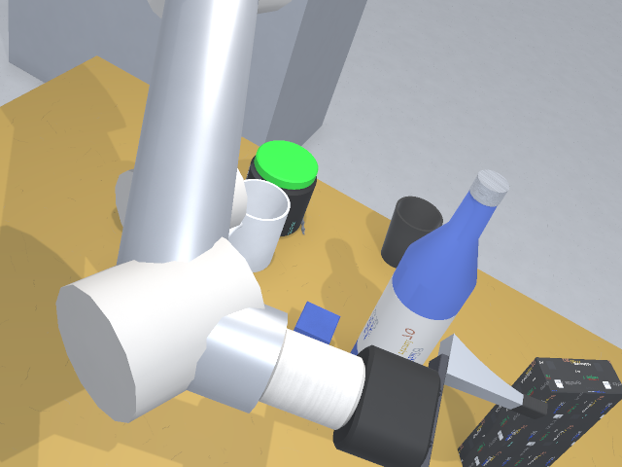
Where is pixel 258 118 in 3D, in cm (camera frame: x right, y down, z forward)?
(-14.4, -31.3, 190.9)

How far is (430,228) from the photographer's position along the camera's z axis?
3.084 feet

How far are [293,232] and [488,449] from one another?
14.63 inches

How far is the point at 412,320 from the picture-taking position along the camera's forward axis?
2.288 feet

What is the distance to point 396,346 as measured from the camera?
72.7cm

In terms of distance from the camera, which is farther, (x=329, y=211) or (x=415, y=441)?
(x=329, y=211)

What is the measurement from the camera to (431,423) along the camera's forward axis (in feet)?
1.448

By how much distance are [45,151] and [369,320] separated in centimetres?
48.5

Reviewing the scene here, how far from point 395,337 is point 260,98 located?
49.53 inches

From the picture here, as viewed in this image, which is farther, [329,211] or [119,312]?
[329,211]

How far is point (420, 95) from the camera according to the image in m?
2.823

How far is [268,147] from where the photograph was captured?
0.894 m

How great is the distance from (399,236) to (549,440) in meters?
0.316

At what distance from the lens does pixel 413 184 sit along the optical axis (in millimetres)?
2386

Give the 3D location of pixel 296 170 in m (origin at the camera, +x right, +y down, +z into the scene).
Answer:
(-0.018, -0.078, 0.877)

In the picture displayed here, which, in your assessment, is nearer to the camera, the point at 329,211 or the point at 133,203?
the point at 133,203

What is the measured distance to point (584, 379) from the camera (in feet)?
2.140
